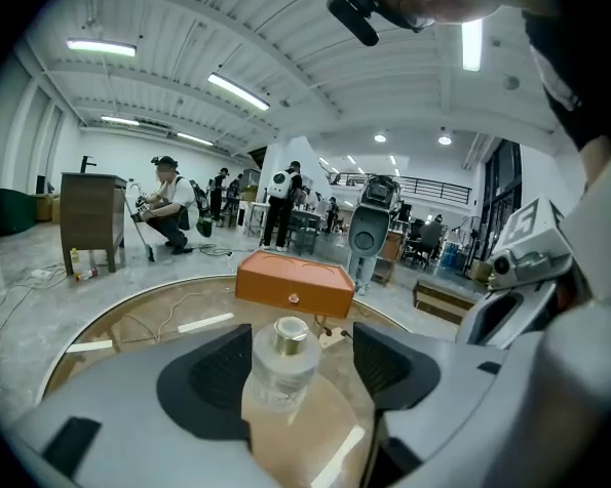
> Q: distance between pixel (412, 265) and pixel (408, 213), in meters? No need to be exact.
About 1.24 meters apart.
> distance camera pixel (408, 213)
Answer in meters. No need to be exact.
The camera is 3.07 meters from pixel (408, 213).
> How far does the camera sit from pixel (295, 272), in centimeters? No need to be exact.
Approximately 33 centimeters.
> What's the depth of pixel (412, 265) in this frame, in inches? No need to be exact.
That's 99 inches.
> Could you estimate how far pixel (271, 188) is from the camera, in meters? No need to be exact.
Pixel (271, 188) sits about 2.31 meters away.
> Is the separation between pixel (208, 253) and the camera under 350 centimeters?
Yes
